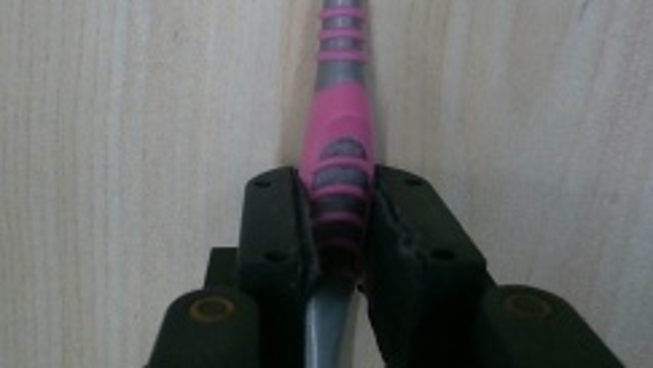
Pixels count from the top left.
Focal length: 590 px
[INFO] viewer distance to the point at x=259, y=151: 4.3 in
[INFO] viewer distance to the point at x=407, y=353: 3.0 in
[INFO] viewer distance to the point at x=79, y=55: 4.2 in
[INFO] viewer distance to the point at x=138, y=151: 4.3 in
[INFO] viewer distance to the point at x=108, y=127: 4.3 in
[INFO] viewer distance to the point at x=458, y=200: 4.4 in
